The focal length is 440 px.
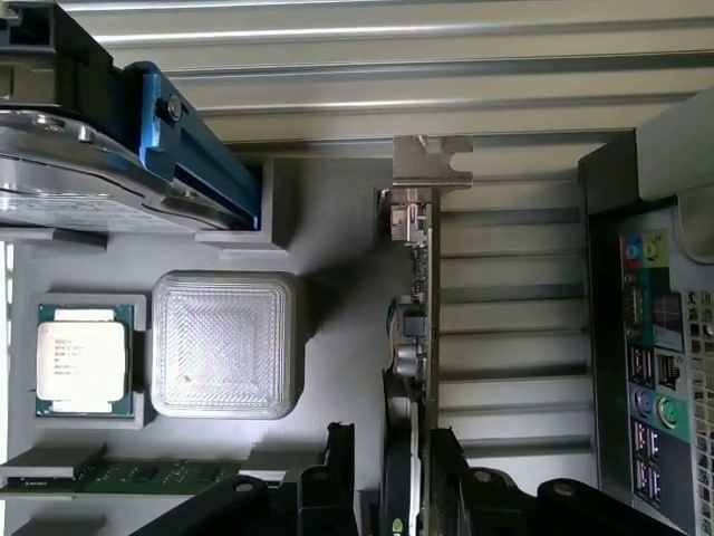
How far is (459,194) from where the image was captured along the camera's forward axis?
0.758 ft

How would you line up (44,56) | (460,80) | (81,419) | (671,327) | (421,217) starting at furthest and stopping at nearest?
(460,80) → (81,419) → (671,327) → (421,217) → (44,56)

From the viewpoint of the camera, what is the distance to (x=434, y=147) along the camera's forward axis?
10.3 centimetres

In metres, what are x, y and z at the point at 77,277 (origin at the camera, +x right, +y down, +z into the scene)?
(-0.143, 0.002, 0.223)

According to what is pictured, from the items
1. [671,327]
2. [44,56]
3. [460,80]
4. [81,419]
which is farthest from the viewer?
[460,80]

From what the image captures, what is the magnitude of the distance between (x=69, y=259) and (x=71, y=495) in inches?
4.40

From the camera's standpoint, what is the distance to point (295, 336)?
85mm

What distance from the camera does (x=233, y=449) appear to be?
222 mm

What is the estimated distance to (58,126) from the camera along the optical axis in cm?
7.8

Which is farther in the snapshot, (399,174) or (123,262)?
(123,262)

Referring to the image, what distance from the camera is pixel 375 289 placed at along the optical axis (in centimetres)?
22.4

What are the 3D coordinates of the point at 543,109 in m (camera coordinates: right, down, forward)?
(0.100, -0.087, 0.232)

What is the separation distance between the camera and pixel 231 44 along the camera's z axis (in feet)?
0.767

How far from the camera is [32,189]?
0.114m

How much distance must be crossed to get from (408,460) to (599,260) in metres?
0.137

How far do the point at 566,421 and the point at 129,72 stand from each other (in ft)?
0.789

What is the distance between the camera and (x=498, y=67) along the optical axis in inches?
9.15

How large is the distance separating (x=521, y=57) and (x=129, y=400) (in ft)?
0.872

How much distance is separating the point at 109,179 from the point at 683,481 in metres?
0.229

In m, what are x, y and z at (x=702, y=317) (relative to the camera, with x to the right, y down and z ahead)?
(0.129, 0.017, 0.162)

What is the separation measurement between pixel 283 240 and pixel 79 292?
0.361ft

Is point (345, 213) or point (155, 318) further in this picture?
point (345, 213)
